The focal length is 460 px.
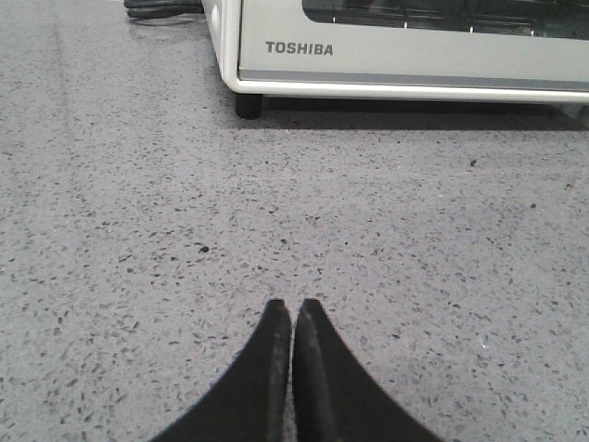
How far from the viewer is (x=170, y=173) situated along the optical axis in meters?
0.243

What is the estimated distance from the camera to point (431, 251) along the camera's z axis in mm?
209

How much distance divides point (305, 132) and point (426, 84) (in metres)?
0.082

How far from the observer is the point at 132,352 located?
157 mm

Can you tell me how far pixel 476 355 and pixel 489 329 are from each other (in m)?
0.015

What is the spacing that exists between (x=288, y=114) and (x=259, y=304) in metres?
0.170

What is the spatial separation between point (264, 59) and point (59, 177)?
128mm

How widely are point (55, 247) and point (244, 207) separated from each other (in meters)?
0.083

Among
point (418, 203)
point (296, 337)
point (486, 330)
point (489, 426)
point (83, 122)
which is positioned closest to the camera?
point (296, 337)

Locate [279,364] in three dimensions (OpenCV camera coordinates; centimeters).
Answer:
(-0.3, 2.5, 8.3)

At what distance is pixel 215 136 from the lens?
280 mm

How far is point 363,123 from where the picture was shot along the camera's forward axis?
1.021 ft

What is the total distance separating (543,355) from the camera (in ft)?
0.563

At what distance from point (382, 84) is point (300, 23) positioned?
0.202ft

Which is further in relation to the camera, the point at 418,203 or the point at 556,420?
the point at 418,203

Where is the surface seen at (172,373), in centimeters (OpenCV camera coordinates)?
(-4.0, 5.0, 15.3)

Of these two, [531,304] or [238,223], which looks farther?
[238,223]

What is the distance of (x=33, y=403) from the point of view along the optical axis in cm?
14.1

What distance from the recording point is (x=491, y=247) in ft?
0.701

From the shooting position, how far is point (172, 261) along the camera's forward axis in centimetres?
19.2

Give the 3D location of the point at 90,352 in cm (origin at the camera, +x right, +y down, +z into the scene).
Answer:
(-6.8, 4.4, 15.6)

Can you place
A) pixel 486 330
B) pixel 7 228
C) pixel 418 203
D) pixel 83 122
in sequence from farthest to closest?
pixel 83 122, pixel 418 203, pixel 7 228, pixel 486 330

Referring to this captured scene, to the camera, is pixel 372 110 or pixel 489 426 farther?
pixel 372 110
